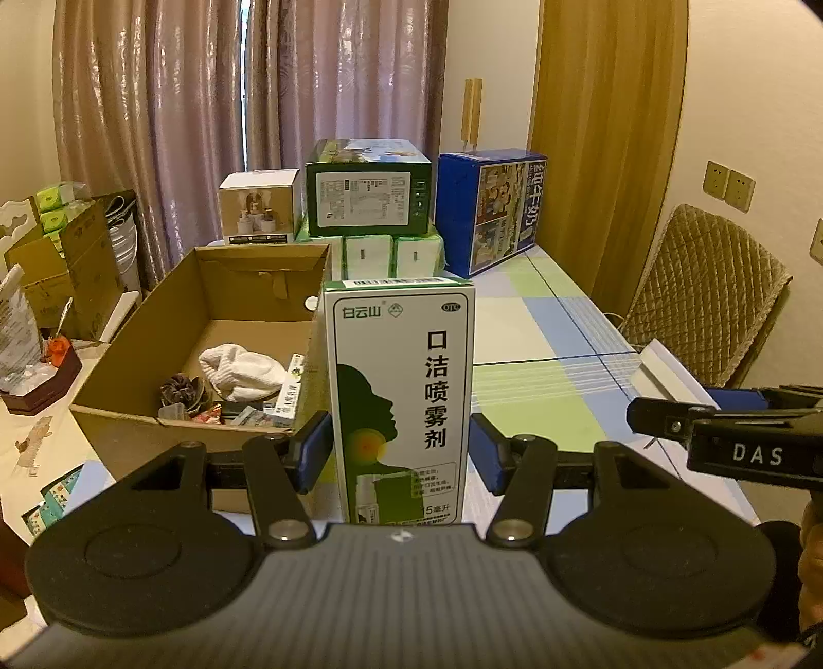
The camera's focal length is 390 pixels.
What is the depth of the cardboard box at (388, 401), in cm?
14.9
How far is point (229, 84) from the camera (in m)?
1.221
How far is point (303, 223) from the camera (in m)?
0.678
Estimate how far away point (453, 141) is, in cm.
130.3
